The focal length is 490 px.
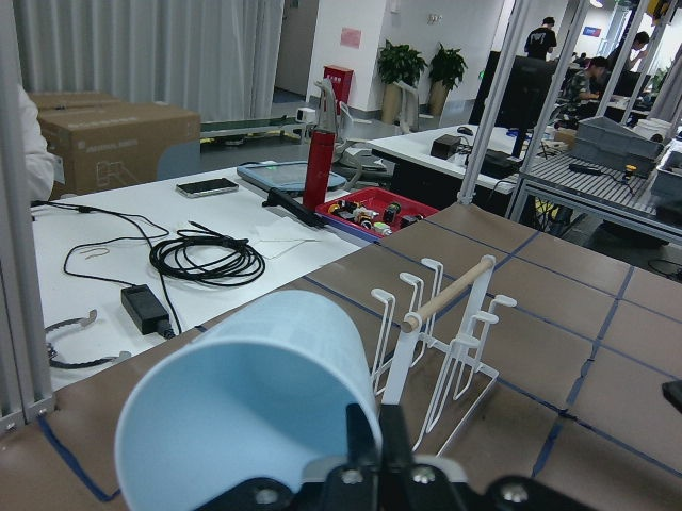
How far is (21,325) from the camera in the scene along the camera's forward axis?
1.550 feet

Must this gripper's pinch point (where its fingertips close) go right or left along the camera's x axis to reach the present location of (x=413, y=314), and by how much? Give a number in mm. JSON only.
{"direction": "right", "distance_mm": 60}

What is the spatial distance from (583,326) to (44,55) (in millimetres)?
3482

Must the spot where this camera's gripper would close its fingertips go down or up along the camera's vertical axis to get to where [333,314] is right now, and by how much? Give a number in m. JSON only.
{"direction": "up", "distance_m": 0.035}

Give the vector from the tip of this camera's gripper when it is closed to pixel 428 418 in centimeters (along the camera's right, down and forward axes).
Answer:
(9.4, 14.4, 45.7)

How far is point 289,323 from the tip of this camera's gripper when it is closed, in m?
0.047

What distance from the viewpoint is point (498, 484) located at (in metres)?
0.109

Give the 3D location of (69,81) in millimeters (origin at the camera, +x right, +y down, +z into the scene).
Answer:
(-1821, -1173, 3277)

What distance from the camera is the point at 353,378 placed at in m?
0.144

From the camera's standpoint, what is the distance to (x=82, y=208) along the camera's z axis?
1.162m

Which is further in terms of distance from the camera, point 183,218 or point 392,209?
point 392,209

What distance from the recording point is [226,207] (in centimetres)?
131.8

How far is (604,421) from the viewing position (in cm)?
68.7

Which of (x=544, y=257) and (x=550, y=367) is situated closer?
(x=550, y=367)

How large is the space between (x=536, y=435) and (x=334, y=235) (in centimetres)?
74.4

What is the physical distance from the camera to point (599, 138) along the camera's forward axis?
2.246m

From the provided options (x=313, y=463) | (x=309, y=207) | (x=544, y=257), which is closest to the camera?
(x=313, y=463)

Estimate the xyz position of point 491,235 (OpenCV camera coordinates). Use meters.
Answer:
(0.373, -0.055, 1.247)

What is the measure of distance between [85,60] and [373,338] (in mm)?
3424

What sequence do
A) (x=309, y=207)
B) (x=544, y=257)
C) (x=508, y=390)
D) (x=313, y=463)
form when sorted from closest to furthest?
(x=313, y=463)
(x=508, y=390)
(x=544, y=257)
(x=309, y=207)

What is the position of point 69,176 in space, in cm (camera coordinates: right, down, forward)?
(-147.1, -43.8, 265.1)

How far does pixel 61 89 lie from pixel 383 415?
380.2cm

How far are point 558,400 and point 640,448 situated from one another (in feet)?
0.370

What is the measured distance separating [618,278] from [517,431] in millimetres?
673

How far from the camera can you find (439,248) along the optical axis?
1123 millimetres

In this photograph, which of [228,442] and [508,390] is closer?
[228,442]

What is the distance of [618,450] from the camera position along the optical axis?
64.1 centimetres
